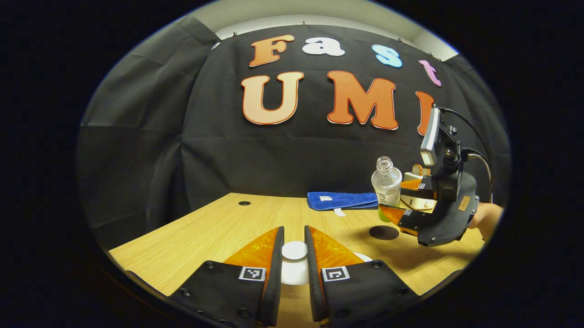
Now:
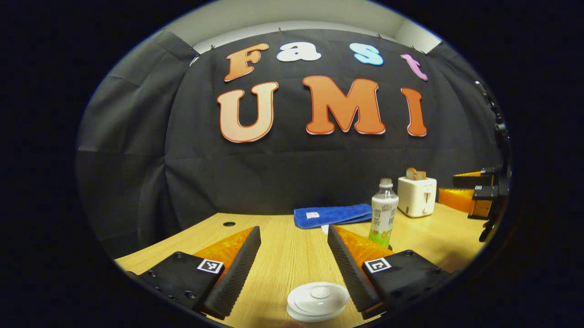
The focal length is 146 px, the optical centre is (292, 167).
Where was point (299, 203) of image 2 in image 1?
[313, 186]
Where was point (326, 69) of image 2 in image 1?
[349, 65]
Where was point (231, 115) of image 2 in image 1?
[254, 99]
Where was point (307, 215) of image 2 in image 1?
[321, 198]
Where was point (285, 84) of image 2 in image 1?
[309, 75]
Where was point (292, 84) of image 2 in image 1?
[316, 75]
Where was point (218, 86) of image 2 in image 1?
[242, 71]
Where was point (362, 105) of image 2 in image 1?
[379, 102]
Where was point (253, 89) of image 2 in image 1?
[279, 76]
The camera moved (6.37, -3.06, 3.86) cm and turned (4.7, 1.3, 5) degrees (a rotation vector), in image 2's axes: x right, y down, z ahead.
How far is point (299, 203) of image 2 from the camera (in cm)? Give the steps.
Match in image 1: (313, 186)
Lens distortion: too large to triangulate
Estimated depth: about 64.2 cm
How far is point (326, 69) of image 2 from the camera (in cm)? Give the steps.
Match in image 1: (349, 65)
Lens distortion: too large to triangulate
Estimated depth: about 54.3 cm
